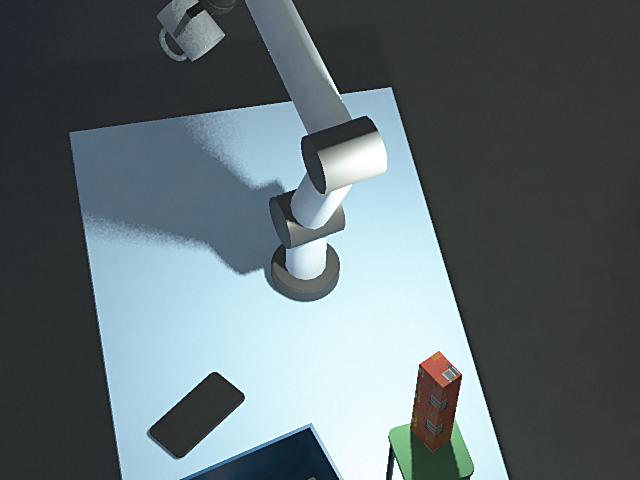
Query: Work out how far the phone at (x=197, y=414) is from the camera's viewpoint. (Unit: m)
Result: 2.75 m
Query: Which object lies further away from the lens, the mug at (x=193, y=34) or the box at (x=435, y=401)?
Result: The mug
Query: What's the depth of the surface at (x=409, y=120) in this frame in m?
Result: 3.94 m
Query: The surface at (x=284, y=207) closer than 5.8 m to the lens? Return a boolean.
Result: True
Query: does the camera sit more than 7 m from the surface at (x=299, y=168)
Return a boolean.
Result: False
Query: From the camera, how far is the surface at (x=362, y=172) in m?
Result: 2.45 m
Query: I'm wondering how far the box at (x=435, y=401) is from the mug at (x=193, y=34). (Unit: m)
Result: 1.04 m
